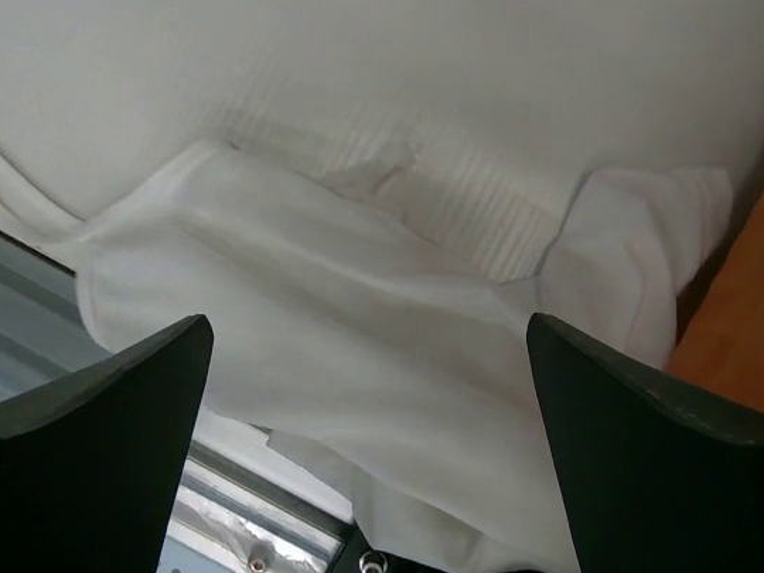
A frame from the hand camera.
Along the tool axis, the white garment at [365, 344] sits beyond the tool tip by 0.039 m.
